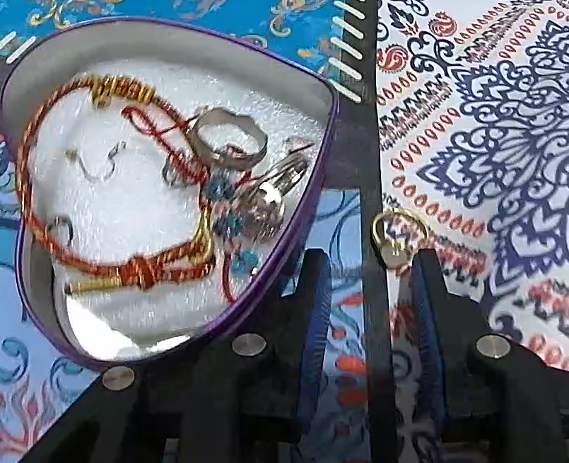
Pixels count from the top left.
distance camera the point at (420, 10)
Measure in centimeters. around 17.5 centimeters
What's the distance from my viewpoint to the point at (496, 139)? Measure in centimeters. around 14.0 centimeters
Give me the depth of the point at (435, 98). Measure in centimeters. around 15.9 centimeters
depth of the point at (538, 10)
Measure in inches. around 6.3 inches
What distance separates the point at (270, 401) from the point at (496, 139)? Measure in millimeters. around 121 millimeters
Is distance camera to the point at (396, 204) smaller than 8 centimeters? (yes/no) no
